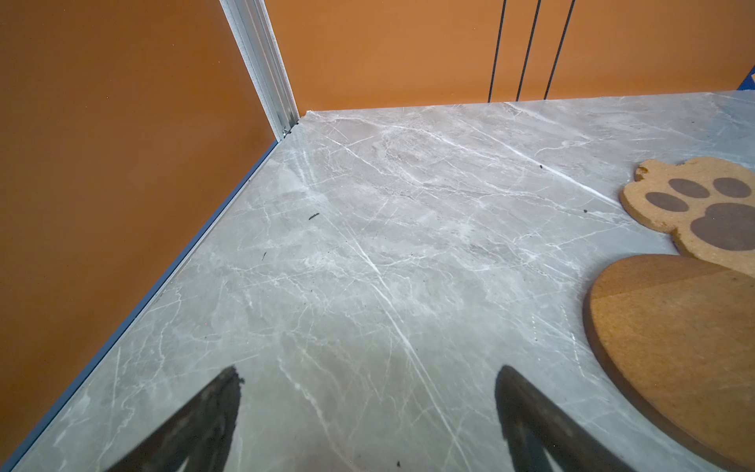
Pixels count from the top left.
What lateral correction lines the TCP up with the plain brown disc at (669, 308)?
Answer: 0.18 m to the right.
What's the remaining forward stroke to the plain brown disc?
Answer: Approx. 0.05 m.
